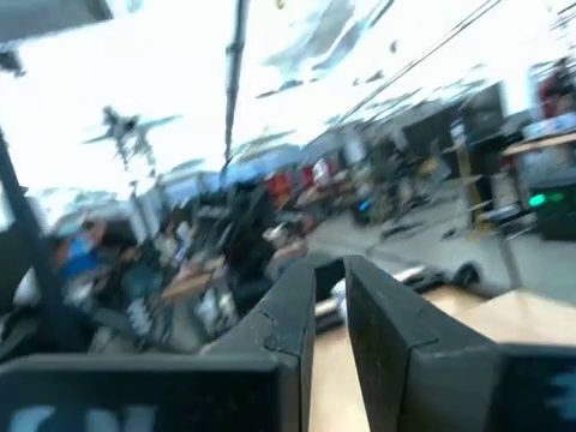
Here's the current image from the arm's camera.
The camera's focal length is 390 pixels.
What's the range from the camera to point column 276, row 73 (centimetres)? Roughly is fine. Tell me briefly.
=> 476 cm.
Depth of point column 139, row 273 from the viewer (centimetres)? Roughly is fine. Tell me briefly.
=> 230 cm.
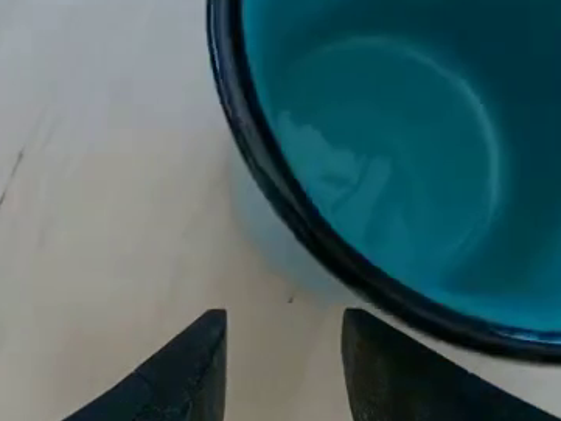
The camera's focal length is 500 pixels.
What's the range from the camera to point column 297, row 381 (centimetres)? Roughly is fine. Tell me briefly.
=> 17 cm.
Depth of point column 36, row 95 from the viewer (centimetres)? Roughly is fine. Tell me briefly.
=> 17 cm.
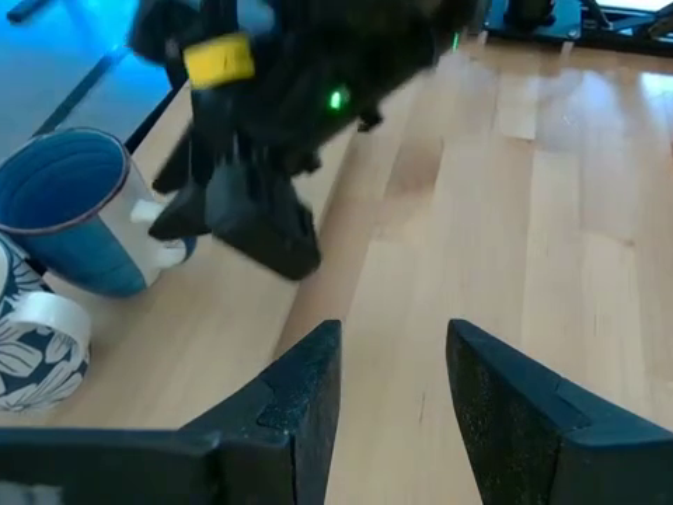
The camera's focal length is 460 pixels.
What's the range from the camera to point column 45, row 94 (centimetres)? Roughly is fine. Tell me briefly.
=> 195 cm.
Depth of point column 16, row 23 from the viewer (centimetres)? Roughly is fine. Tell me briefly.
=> 229 cm.
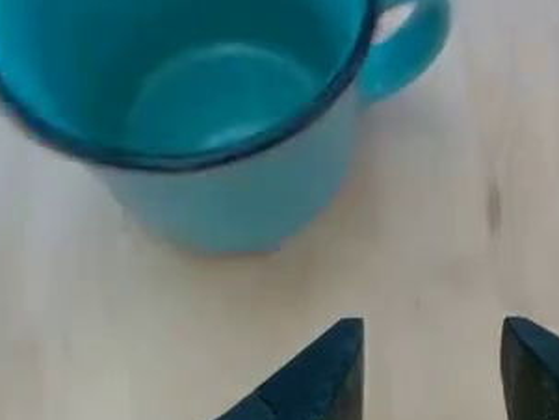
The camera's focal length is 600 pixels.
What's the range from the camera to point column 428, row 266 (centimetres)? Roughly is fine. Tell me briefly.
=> 23 cm.
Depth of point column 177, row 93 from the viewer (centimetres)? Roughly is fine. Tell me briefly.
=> 26 cm.
